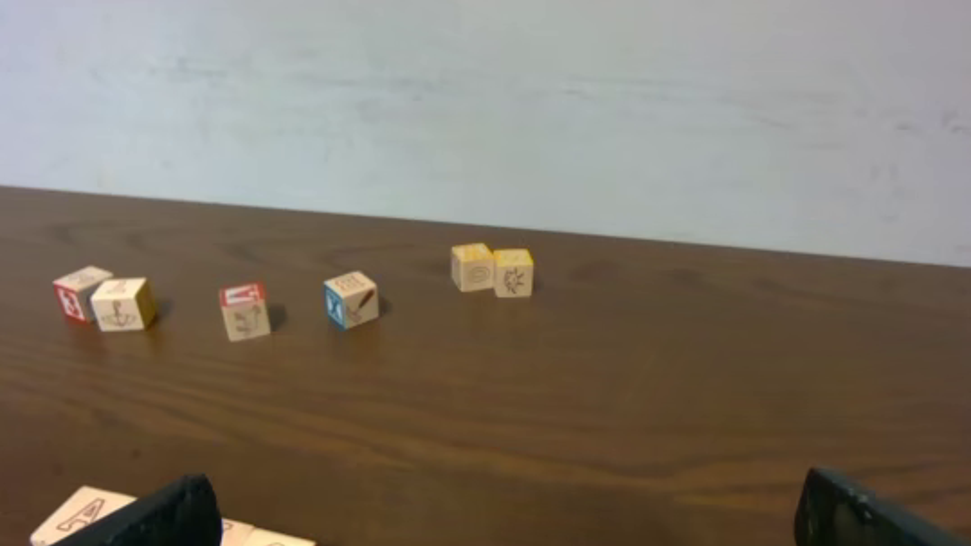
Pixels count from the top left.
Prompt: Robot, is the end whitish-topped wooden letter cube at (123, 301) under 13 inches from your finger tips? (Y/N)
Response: N.

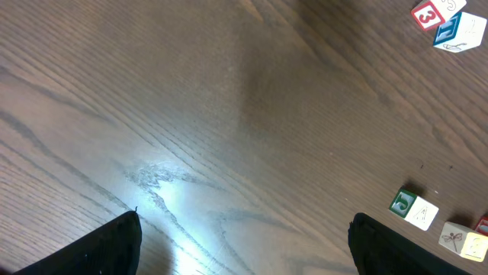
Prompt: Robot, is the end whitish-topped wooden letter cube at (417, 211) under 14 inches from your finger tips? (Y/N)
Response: Y.

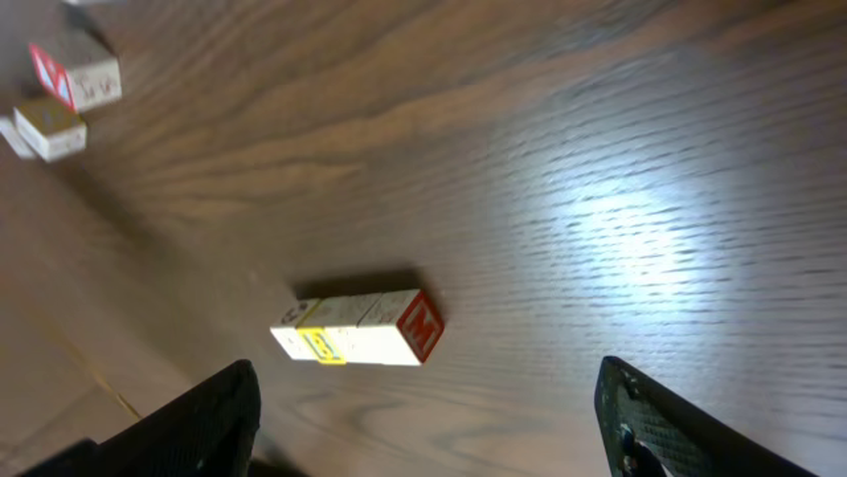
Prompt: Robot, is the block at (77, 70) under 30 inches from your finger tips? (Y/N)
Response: Y.

